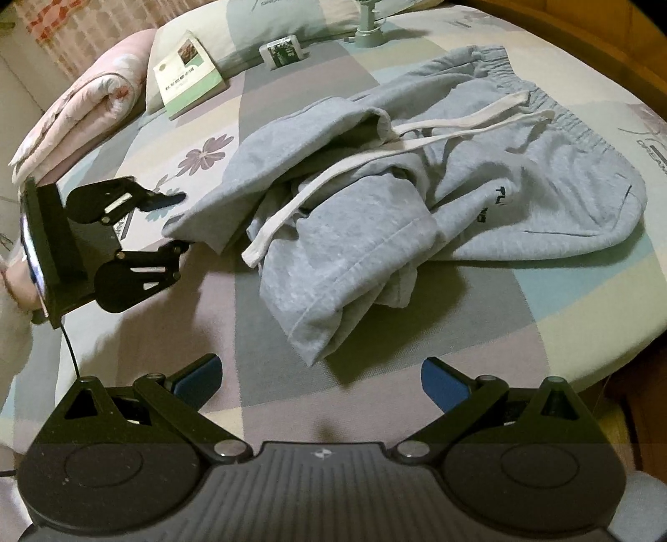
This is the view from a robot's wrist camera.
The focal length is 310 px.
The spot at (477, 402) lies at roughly 2.8 inches from the camera.
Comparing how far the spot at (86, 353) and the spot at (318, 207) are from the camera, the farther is the spot at (86, 353).
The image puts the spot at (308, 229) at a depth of 8.0 inches.
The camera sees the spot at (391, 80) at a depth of 14.4 inches.
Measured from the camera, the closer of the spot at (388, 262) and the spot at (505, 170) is the spot at (388, 262).
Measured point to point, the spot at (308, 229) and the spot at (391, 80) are 12.9 inches apart.
